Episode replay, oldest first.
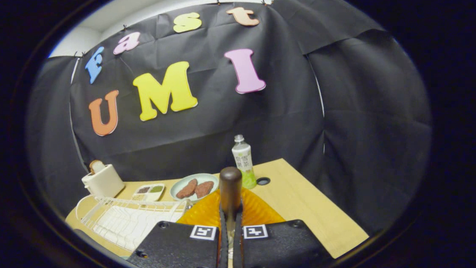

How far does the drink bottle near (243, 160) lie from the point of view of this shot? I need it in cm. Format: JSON {"estimate_cm": 41}
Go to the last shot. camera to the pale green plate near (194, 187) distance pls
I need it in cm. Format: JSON {"estimate_cm": 48}
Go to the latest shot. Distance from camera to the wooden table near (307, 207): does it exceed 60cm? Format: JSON {"estimate": false}
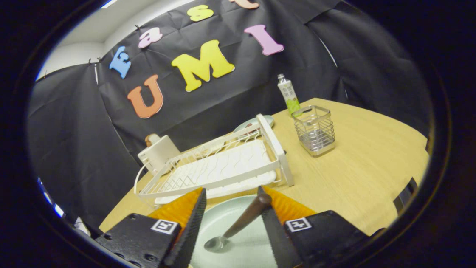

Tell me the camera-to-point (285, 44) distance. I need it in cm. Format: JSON {"estimate_cm": 69}
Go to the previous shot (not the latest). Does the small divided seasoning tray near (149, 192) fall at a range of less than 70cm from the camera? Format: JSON {"estimate": true}
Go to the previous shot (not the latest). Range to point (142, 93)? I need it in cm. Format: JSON {"estimate_cm": 60}
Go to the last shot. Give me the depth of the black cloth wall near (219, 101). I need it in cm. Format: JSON {"estimate_cm": 83}
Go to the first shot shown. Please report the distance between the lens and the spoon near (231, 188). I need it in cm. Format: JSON {"estimate_cm": 8}
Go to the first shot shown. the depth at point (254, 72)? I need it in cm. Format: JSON {"estimate_cm": 68}
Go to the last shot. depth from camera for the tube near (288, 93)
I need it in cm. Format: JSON {"estimate_cm": 51}
